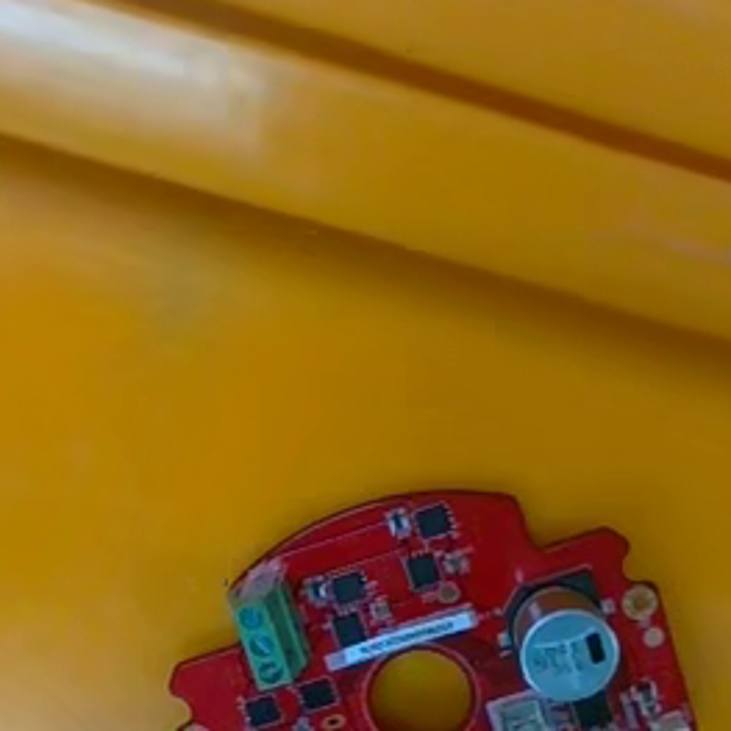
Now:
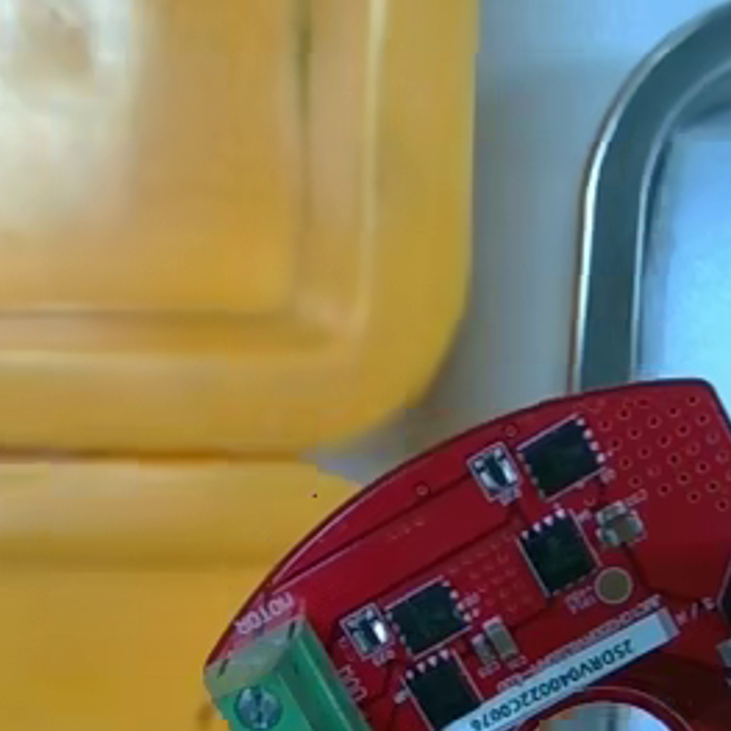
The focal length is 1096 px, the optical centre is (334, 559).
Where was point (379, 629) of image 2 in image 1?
moved
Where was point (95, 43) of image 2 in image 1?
out of view
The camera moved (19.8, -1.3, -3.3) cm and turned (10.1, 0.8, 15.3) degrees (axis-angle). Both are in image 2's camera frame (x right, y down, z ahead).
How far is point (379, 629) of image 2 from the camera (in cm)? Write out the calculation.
Same point in image 1: it moved, so can't triangulate
Estimated depth ≈ 11.4 cm
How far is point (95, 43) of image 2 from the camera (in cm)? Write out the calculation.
Same point in image 1: out of view, so can't triangulate
Estimated depth ≈ 20.9 cm
